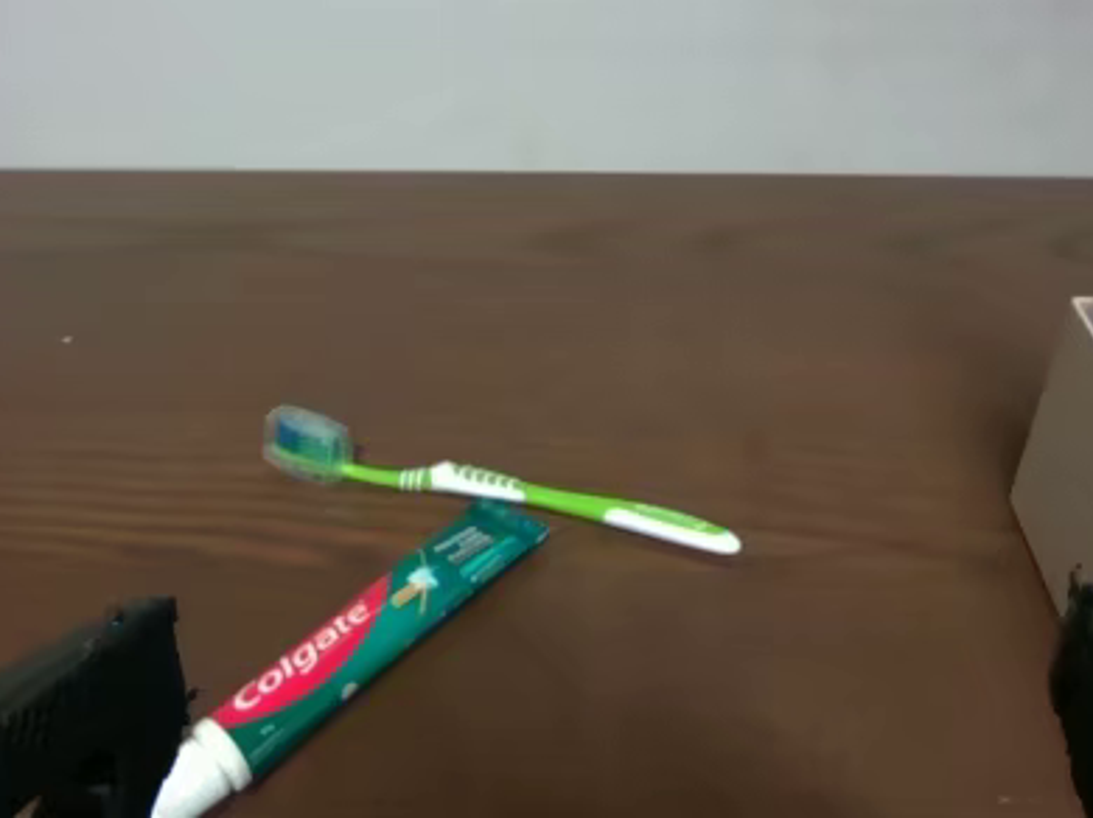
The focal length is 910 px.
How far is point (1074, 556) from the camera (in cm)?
29.0
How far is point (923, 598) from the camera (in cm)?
31.1
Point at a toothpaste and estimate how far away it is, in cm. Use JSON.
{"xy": [267, 718], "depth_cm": 25.3}
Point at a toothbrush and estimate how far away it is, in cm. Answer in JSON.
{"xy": [304, 438], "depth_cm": 35.6}
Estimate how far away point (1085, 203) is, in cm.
57.8
